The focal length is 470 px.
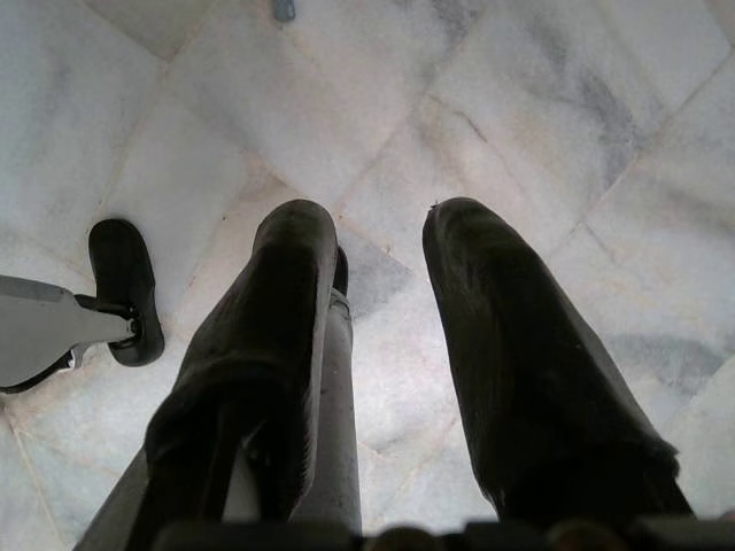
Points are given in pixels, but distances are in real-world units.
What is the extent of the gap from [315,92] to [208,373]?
22.45 inches

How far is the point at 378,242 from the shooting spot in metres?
0.632

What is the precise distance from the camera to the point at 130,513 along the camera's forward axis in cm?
9.9

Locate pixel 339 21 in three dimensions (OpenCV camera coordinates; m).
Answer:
(-0.032, -0.320, 0.593)

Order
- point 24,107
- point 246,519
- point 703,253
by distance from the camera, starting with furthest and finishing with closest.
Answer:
point 703,253 → point 24,107 → point 246,519

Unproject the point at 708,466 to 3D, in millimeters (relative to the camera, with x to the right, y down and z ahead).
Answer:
(542, 312, 716)

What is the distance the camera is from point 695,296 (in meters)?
0.675

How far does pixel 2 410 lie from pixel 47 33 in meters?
0.516

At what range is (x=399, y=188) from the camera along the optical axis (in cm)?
62.3

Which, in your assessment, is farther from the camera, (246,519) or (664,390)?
(664,390)

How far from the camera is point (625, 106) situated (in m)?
0.628

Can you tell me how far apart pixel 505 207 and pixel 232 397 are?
0.604 metres

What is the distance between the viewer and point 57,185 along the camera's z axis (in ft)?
1.965

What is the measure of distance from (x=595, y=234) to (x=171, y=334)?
2.010 feet

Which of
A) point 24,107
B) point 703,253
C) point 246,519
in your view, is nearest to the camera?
point 246,519

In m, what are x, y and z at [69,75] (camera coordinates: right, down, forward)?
(-0.374, -0.246, 0.583)

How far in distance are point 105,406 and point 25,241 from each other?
0.821 feet

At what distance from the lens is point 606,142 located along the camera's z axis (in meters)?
0.634

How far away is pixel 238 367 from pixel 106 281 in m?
0.581

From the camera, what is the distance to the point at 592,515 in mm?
76

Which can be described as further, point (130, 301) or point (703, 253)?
point (703, 253)

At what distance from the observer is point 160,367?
647 mm
